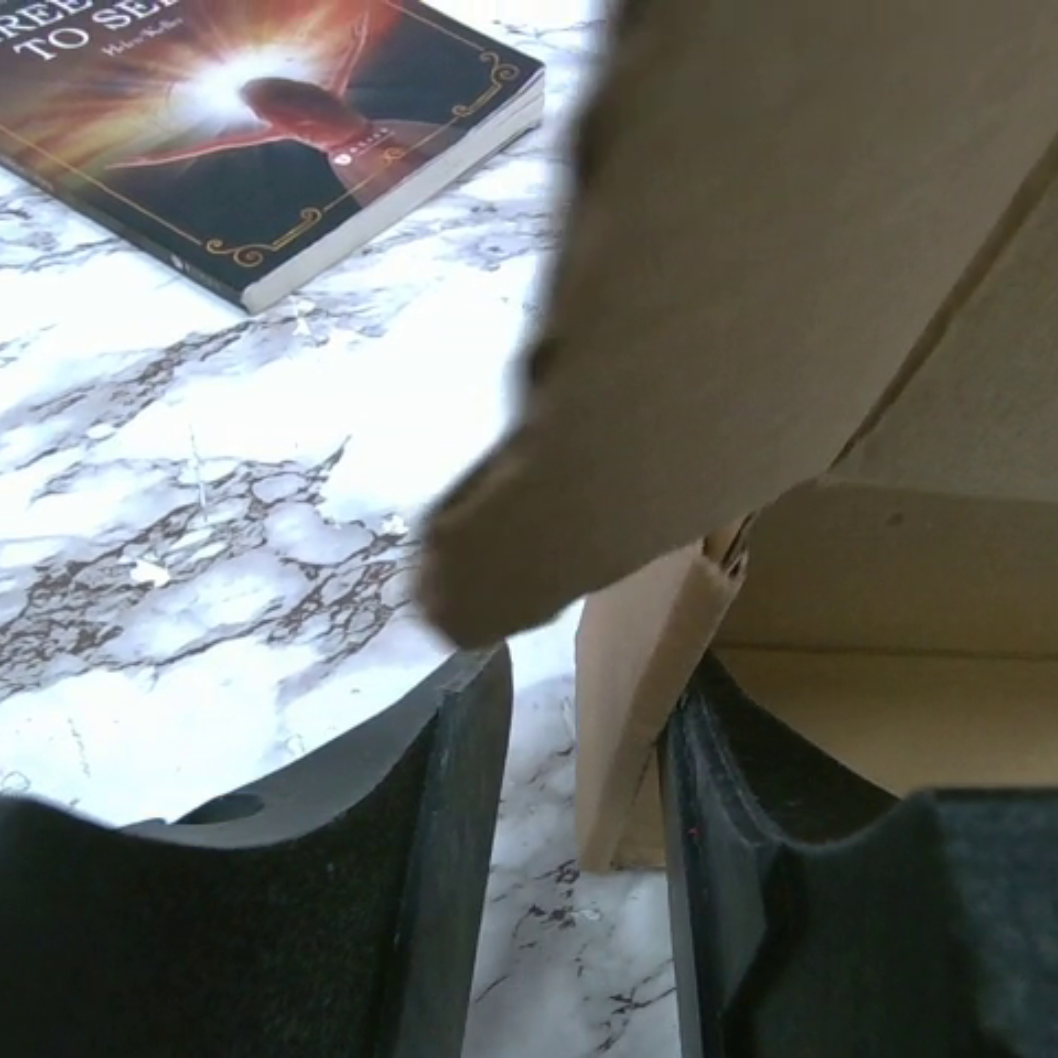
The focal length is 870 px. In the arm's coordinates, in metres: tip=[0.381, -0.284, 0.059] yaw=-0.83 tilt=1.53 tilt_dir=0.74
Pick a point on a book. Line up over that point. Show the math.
Book: pixel (245, 137)
Spot straight below the gripper: (562, 752)
Gap right in the image ~ -0.111 m
Gap up in the image ~ 0.196 m
Image right, in the arm's axes = (cos(yaw), sin(yaw)) = (cos(-0.83), sin(-0.83)) = (0.675, -0.738)
Image up, in the arm's axes = (-sin(yaw), cos(yaw)) = (0.738, 0.675)
Move = gap right * image right + gap up * image up = -0.111 * (0.675, -0.738) + 0.196 * (0.738, 0.675) = (0.070, 0.214) m
Target = tip + move = (0.381, -0.284) + (0.070, 0.214) = (0.451, -0.070) m
Length of the move = sqrt(0.070**2 + 0.214**2) = 0.225 m
Already lined up (within 0.02 m)? 0.225 >= 0.02, so no
